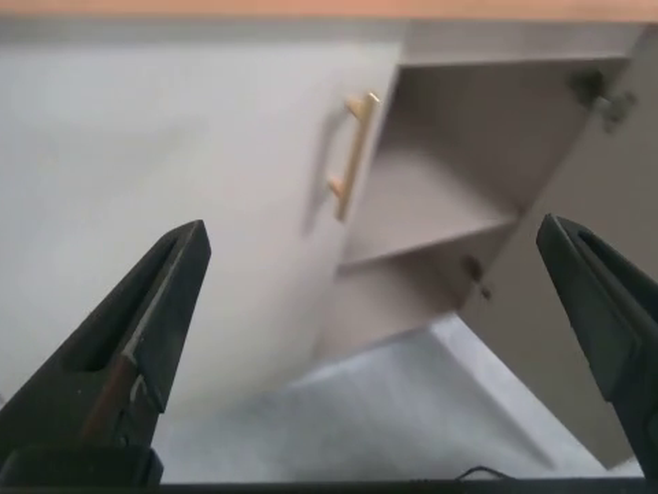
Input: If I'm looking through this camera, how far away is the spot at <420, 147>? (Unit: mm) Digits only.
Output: 905
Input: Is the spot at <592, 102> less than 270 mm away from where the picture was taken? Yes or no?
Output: no
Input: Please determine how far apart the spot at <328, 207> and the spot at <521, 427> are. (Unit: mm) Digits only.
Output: 823
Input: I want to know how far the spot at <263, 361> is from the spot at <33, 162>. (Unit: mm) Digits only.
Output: 484
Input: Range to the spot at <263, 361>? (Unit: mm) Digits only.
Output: 721
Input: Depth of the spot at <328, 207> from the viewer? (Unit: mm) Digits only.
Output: 497
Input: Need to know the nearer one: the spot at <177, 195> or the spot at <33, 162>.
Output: spot at <33, 162>
